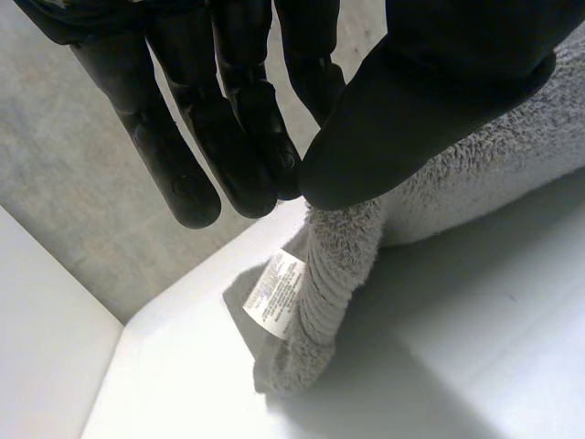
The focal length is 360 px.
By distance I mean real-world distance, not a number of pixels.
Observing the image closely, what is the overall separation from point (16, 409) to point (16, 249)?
0.267 metres

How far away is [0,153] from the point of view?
0.573 meters

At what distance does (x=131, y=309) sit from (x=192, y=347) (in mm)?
312

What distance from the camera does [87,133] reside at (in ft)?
1.961

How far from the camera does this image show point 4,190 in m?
0.585

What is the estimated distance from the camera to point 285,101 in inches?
26.31

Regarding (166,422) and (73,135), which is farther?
(73,135)

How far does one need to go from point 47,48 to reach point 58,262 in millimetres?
352

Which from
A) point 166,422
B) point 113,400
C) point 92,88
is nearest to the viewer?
point 166,422

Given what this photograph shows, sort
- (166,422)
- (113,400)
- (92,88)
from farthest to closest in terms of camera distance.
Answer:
(92,88) → (113,400) → (166,422)

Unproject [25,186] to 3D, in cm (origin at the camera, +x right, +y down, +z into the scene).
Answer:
(-44.6, -6.1, 59.1)

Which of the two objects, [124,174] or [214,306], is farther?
[124,174]

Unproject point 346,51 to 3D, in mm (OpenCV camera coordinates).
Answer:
(101, -324, 677)

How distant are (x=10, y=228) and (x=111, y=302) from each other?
20.4 centimetres

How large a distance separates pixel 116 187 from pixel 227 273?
25.5cm

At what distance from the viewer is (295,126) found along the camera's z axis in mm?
683

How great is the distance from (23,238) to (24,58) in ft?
0.927

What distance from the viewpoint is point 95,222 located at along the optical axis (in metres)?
0.631

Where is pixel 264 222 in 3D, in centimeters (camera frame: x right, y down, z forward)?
(-5.4, 0.0, 67.7)

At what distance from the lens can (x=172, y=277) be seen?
68.4cm

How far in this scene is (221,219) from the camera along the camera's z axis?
685 mm

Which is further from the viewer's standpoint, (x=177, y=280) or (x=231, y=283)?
(x=177, y=280)

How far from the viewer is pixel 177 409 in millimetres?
341
